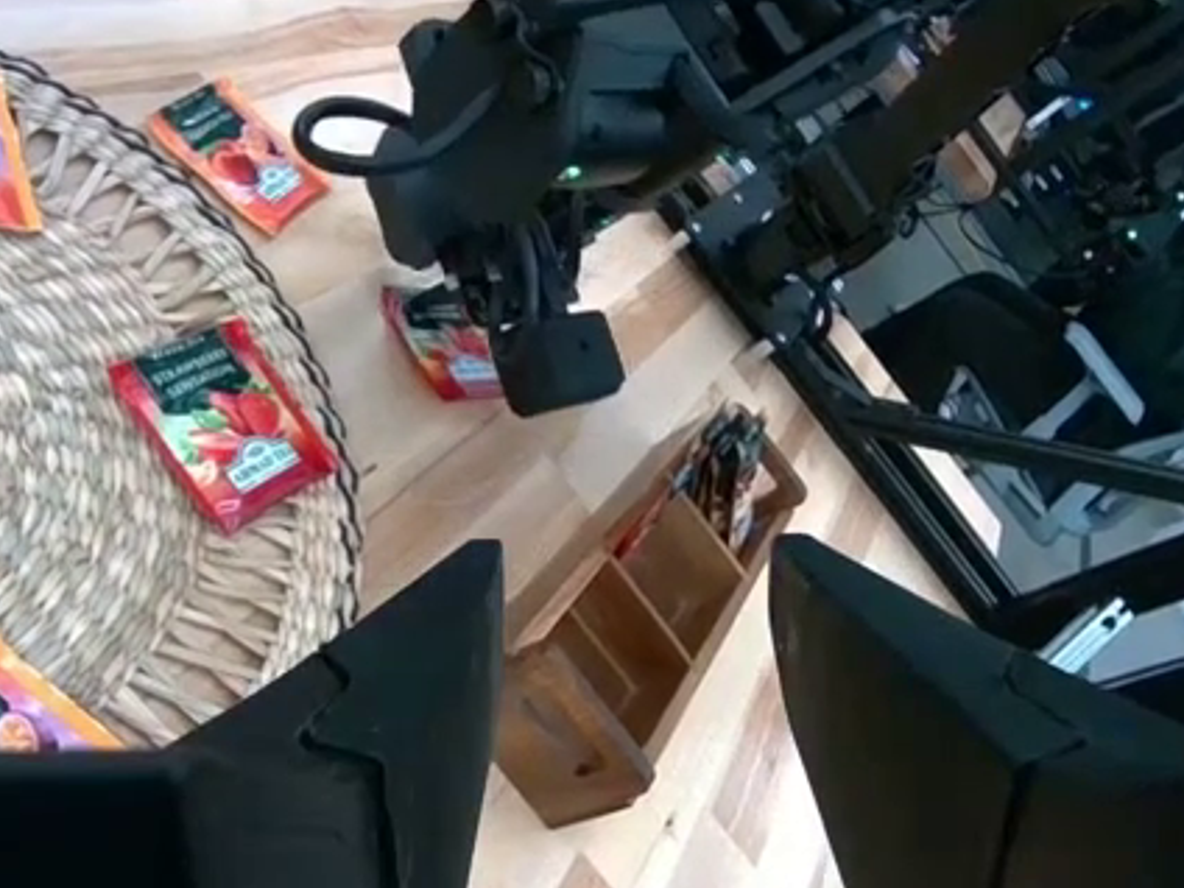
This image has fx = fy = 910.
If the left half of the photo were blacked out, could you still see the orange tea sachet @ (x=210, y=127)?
no
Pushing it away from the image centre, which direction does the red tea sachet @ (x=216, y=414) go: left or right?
left
